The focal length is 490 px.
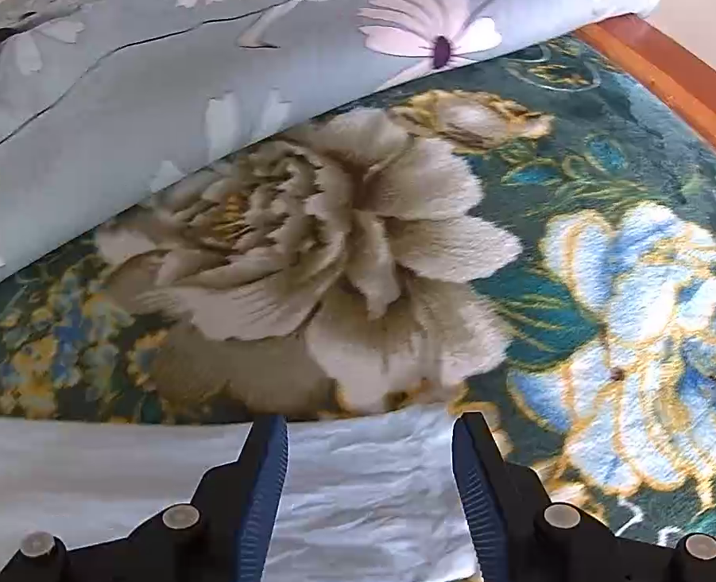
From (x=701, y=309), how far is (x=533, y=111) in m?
0.21

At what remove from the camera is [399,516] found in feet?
0.68

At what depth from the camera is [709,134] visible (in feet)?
1.14

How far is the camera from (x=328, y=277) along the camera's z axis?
28.3 centimetres

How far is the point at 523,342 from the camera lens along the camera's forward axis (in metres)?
0.25

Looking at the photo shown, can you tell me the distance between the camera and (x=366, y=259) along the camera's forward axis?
0.29 metres

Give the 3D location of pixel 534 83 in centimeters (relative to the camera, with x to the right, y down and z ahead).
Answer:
(15.6, -18.6, 38.8)

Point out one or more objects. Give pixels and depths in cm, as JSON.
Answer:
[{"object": "sleeve", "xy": [369, 502], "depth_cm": 21.1}, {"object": "flowered blanket", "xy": [647, 327], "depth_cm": 24.9}, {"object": "folded pale blue flowered quilt", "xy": [249, 17], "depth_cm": 35.6}]

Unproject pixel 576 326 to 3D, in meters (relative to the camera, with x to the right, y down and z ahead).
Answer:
(0.122, 0.019, 0.254)

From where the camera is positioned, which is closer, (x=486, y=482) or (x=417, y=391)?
(x=486, y=482)

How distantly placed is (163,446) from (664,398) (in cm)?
26.8

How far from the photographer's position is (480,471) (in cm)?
9.2

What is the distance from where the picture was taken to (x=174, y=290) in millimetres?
284

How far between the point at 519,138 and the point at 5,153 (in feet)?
1.32

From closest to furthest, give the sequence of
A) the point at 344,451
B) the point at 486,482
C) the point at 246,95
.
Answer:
the point at 486,482 < the point at 344,451 < the point at 246,95

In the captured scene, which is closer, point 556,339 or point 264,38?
point 556,339

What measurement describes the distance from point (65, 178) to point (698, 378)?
1.372ft

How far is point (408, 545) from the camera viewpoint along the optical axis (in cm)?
19.8
